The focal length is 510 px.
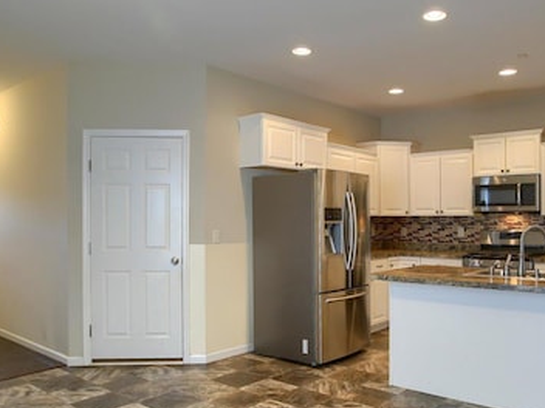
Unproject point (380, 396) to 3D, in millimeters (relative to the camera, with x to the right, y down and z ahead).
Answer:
(815, 1456, 3682)

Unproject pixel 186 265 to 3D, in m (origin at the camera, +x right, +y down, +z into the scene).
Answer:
(-0.78, 0.57, 4.78)

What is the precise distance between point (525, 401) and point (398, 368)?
3.19 feet

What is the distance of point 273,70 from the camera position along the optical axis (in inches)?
194

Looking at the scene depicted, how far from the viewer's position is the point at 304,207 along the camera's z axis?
4.65 m

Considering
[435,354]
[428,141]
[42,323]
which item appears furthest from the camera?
[428,141]

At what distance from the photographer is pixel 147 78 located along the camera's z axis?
4.89 m

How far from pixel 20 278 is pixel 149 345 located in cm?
181

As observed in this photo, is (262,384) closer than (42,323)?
Yes

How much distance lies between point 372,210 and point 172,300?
9.16 feet

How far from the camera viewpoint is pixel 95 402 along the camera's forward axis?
12.5 ft

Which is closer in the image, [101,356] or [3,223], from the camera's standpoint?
[101,356]

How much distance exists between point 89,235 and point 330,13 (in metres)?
2.93

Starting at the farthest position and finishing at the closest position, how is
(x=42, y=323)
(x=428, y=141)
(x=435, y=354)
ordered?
(x=428, y=141) → (x=42, y=323) → (x=435, y=354)

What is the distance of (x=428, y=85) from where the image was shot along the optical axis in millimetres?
5328

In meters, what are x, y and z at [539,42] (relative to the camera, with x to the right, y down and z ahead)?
(2.16, -1.31, 3.93)

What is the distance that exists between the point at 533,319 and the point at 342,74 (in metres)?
2.95

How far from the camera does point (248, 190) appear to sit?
516 centimetres

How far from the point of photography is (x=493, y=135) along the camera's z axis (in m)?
5.60

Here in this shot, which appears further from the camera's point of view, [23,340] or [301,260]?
[23,340]

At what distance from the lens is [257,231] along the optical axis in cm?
509

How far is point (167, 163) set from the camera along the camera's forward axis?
4866mm

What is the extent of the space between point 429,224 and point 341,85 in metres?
2.42
